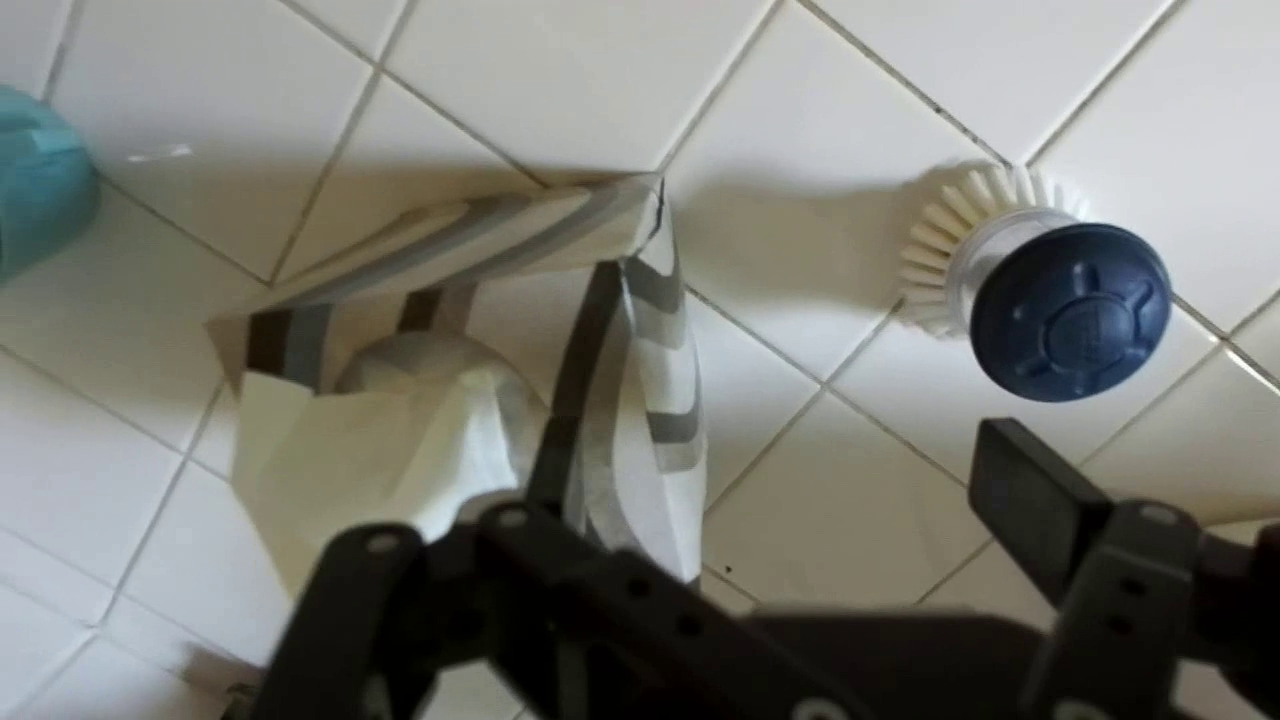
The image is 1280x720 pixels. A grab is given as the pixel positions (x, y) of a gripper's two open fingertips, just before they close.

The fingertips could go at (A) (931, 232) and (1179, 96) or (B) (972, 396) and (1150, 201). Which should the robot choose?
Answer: B

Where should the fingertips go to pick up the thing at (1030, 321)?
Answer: [[953, 383], [1142, 197]]

